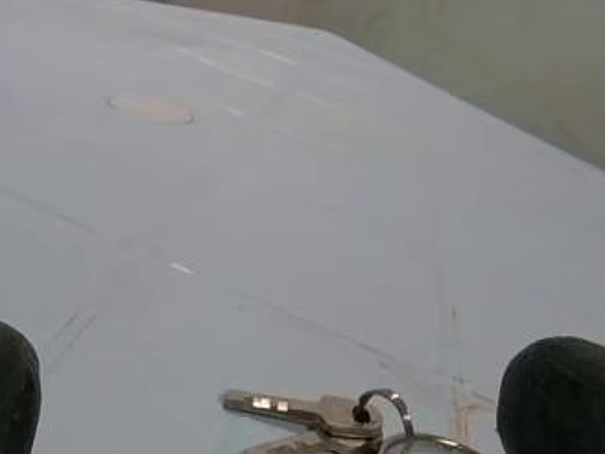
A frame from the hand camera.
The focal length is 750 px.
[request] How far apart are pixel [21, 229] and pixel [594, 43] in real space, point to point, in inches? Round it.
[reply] 32 in
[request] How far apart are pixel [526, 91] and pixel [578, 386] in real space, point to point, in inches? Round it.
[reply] 36 in
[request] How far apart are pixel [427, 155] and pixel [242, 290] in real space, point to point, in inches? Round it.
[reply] 11 in
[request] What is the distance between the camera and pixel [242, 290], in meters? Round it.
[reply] 0.25 m
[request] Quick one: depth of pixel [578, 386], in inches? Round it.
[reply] 4 in
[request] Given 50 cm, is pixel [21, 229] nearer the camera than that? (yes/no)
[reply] yes
